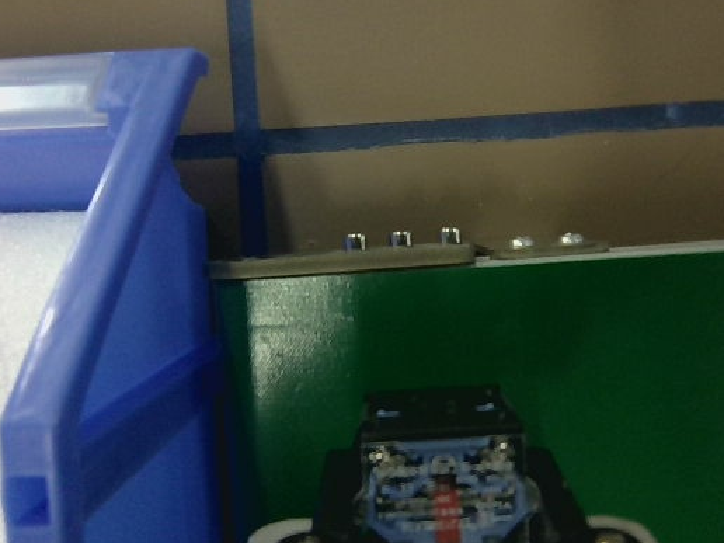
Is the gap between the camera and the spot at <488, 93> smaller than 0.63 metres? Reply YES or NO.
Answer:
YES
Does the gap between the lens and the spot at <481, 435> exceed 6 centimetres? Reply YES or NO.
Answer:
YES
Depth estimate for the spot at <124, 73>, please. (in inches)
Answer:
around 8.0 inches
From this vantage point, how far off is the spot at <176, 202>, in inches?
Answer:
around 8.1 inches
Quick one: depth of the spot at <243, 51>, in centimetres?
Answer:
around 27.5 centimetres
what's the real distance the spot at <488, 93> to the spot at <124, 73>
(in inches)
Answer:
around 5.6 inches
